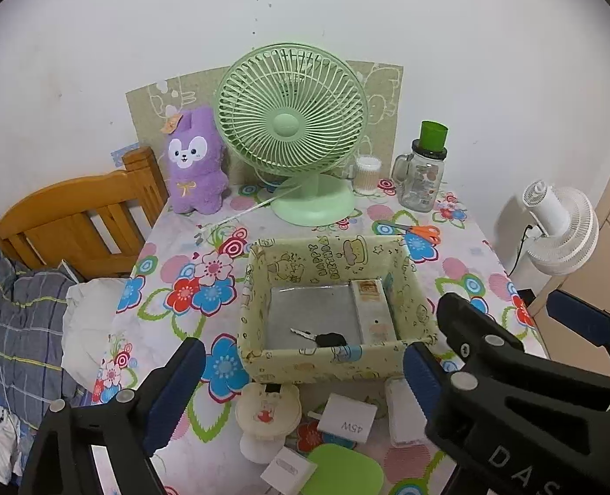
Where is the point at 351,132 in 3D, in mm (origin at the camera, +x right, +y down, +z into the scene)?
(65, -164, 352)

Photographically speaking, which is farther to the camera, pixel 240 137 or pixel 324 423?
pixel 240 137

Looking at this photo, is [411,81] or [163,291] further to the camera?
[411,81]

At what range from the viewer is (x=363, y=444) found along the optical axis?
24.0cm

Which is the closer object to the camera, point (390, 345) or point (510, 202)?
point (390, 345)

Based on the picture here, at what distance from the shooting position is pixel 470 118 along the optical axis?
1.714ft

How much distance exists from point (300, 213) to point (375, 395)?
1.143 ft

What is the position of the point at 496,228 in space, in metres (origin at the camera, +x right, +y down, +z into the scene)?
(0.682, -0.081, 0.781)

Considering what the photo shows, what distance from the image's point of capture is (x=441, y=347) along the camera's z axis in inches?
12.61

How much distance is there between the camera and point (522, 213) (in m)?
0.73

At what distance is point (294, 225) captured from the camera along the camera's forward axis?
20.24 inches

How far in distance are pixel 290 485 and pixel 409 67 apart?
28.18 inches

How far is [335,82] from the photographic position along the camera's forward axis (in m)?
0.29

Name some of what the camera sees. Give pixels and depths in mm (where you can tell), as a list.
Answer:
- green desk fan [295,132]: 339 mm
- small white plug [289,471]: 199 mm
- white fan [562,228]
- pale yellow-green storage box [326,366]: 242 mm
- long white case [372,311]: 337 mm
- clear plastic box [402,416]

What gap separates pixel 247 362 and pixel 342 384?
0.451 ft

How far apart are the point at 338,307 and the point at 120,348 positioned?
0.34 meters

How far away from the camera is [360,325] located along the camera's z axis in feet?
1.06

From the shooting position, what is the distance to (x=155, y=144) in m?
0.53
